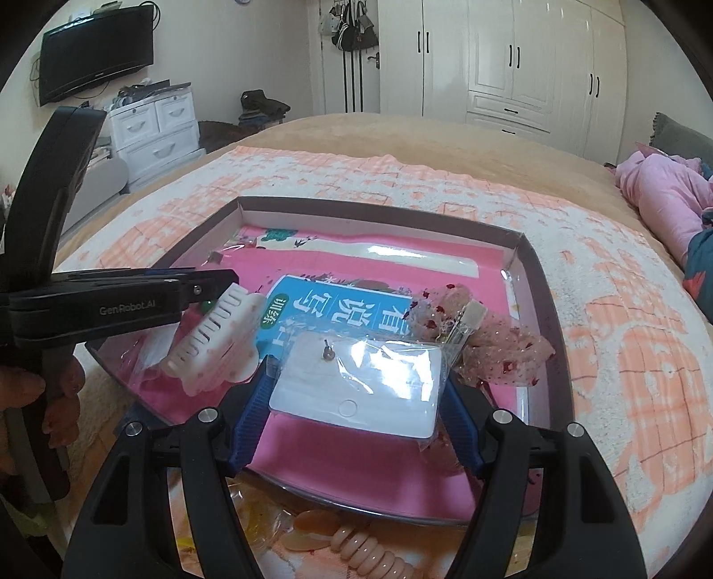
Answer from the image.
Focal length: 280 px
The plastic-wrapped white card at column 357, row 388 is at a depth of 0.10 meters.
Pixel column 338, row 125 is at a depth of 0.92 meters.
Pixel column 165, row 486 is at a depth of 0.05 meters.
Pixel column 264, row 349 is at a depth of 0.17 meters.
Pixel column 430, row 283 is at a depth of 0.22 meters.
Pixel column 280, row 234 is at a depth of 0.28 meters.
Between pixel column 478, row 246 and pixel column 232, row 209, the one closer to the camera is pixel column 478, row 246.
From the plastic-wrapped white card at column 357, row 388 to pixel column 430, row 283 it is 0.14 meters.
